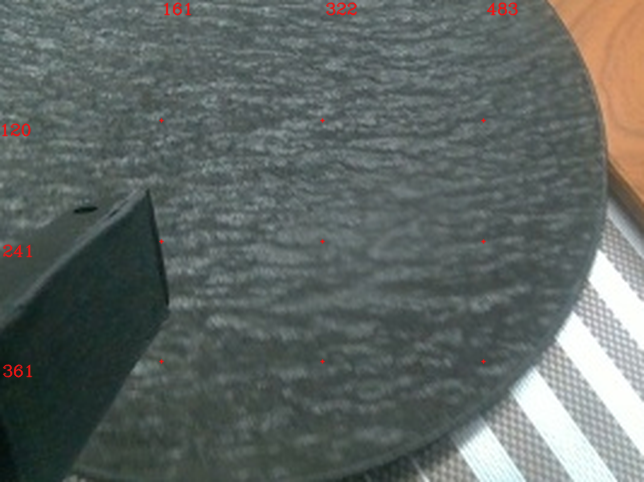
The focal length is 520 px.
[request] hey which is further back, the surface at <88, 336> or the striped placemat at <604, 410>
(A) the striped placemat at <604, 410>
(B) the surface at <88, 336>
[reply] (A) the striped placemat at <604, 410>
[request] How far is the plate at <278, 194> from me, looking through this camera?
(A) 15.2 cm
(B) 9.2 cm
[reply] (A) 15.2 cm
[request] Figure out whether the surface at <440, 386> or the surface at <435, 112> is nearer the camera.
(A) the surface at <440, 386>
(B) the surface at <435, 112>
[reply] (A) the surface at <440, 386>
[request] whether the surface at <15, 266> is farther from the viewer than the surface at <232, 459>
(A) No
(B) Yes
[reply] (A) No
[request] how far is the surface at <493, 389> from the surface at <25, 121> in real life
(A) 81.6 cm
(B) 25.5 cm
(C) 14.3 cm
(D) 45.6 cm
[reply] (C) 14.3 cm
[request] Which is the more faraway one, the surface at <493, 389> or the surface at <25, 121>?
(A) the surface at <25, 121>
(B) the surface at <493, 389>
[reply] (A) the surface at <25, 121>
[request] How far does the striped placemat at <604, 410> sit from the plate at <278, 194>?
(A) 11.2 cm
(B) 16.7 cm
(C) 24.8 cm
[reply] (A) 11.2 cm
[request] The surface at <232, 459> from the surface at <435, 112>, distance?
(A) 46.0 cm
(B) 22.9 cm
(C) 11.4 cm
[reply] (C) 11.4 cm
